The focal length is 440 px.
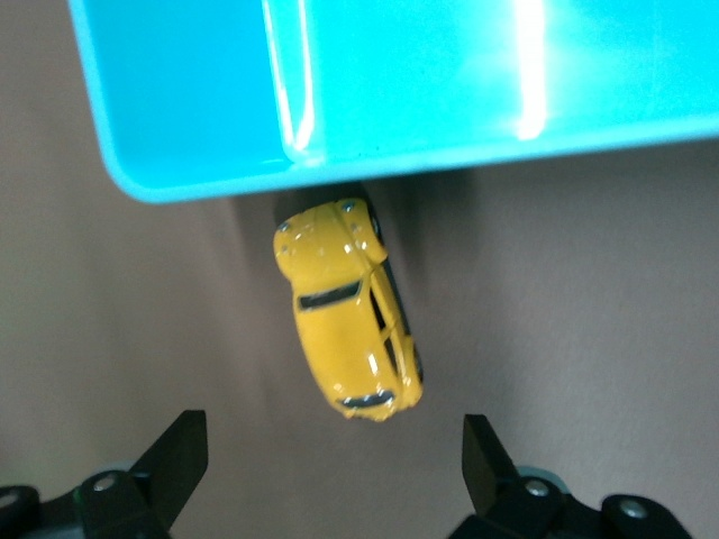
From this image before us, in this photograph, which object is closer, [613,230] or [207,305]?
[613,230]

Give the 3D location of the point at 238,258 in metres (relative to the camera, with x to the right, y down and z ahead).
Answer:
(-0.065, -0.008, 0.228)

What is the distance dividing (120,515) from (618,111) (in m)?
0.215

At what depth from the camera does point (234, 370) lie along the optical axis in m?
0.243

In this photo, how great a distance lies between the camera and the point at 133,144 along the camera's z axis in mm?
119

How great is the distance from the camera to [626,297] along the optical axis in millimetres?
194

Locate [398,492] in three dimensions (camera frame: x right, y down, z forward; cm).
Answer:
(2.0, 12.1, 24.0)

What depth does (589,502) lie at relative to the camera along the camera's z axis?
21.9cm

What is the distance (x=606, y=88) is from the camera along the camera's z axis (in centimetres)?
17.8

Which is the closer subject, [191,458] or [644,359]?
[191,458]

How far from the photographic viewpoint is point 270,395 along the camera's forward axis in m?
0.242

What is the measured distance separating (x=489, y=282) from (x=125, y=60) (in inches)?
6.47

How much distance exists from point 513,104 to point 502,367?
12.2 cm

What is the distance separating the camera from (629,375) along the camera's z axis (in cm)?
20.2

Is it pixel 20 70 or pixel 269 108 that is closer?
pixel 269 108

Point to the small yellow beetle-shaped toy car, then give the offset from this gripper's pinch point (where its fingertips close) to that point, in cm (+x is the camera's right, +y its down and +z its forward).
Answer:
(346, 317), offset (0.3, -4.4, 2.3)

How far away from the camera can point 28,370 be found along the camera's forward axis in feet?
0.897

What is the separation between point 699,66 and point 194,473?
0.785 feet
